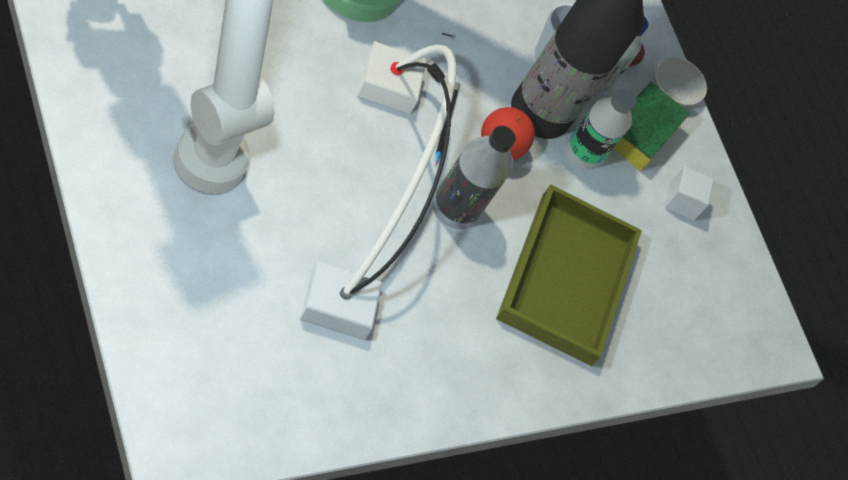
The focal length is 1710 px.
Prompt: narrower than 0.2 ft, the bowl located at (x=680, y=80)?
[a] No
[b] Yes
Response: [a] No

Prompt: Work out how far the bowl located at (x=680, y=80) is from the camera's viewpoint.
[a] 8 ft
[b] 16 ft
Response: [a] 8 ft

